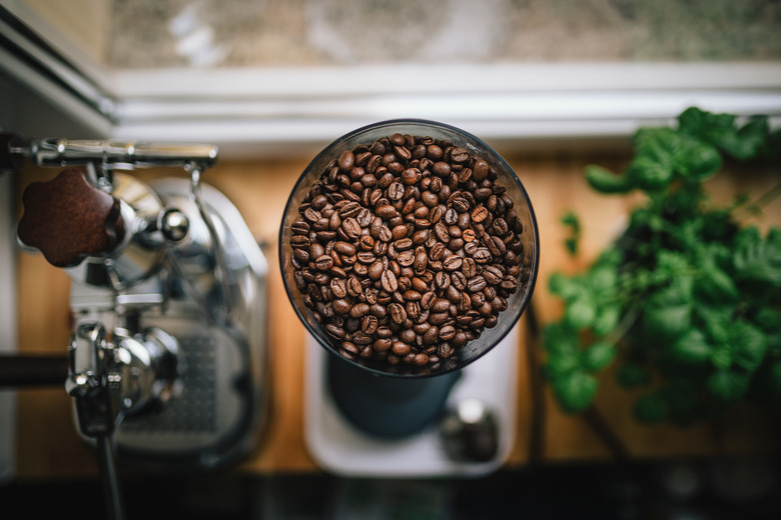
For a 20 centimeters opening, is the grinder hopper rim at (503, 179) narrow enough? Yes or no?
Yes.
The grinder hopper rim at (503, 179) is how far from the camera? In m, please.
0.28 meters.
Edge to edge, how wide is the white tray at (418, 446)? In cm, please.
17 centimeters.
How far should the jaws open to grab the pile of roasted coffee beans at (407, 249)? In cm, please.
12 centimeters.
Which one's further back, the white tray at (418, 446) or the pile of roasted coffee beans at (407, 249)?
The white tray.
